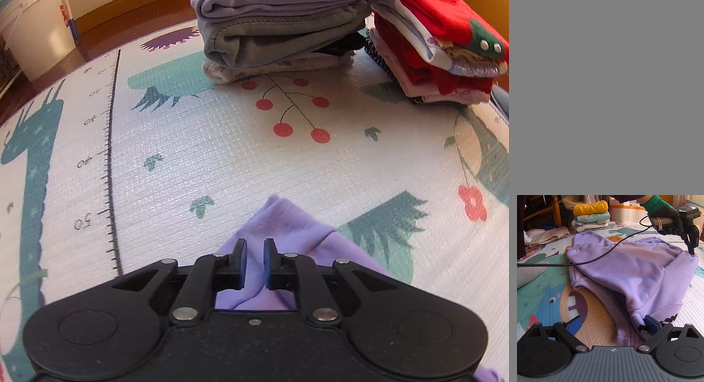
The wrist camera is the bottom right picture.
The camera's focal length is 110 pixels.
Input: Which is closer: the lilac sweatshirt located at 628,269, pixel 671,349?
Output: Pixel 671,349
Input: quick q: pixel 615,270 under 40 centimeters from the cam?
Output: Yes
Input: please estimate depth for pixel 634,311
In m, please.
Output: Approx. 0.160 meters
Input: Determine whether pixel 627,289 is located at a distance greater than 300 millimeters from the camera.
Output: No
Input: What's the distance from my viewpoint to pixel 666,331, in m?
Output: Approx. 0.072 meters
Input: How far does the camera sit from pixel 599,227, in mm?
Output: Approx. 584 millimeters
